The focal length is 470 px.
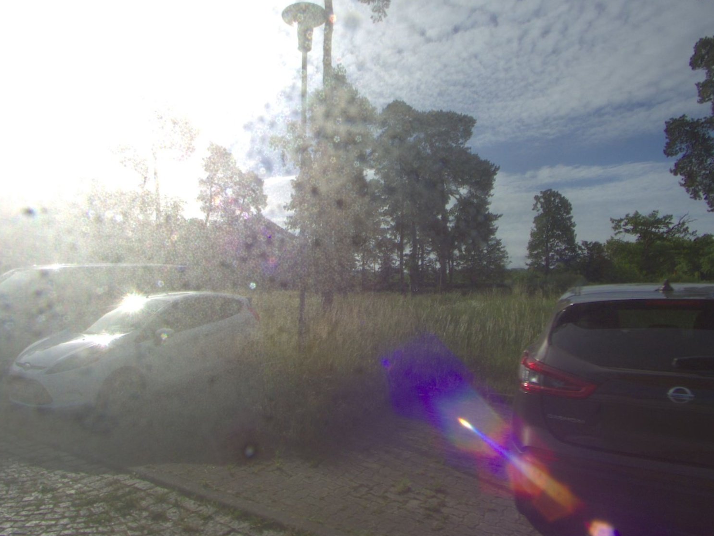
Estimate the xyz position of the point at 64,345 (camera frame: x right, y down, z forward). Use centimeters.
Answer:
(-367, 94, 563)

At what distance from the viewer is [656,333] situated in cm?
319

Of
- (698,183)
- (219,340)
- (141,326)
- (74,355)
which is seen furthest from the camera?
(698,183)

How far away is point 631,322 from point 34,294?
7.75 m

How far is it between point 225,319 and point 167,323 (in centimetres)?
106

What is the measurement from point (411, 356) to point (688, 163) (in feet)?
139

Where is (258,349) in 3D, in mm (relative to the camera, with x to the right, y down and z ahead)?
(-1353, 1077, 6377)

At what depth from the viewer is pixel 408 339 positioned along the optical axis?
8.18 metres

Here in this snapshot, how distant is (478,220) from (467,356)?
40.9 m

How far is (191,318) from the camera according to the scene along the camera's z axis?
7394mm

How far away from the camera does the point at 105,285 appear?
26.3 ft

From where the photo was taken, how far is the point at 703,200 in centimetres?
3992

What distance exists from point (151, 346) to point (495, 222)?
45.3m

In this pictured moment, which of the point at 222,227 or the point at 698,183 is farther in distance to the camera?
the point at 222,227

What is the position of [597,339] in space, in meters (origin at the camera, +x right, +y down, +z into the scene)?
(1.66, 0.48, 3.41)

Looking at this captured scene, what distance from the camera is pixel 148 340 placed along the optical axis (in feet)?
20.1

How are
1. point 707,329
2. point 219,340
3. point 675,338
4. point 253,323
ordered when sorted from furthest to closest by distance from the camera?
point 253,323, point 219,340, point 675,338, point 707,329

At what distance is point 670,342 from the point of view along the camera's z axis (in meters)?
3.17

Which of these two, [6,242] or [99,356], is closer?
[99,356]

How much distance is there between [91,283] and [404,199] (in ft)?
147

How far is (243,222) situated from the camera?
6367cm

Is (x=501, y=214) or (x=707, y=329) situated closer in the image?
(x=707, y=329)

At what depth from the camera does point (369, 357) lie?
21.7 ft
